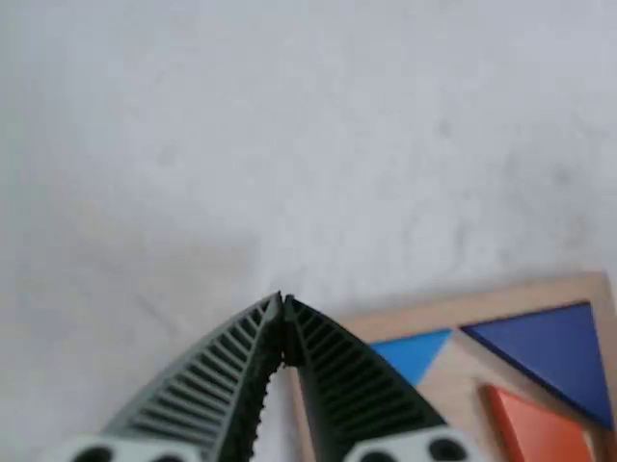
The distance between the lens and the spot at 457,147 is 165 mm.
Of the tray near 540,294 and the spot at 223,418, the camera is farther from the tray near 540,294.
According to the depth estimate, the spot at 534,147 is 166 mm from the camera.
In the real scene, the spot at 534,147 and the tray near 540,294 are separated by 56 mm, point to point.
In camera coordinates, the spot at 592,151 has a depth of 167 mm.
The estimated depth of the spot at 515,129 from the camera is 167 mm.
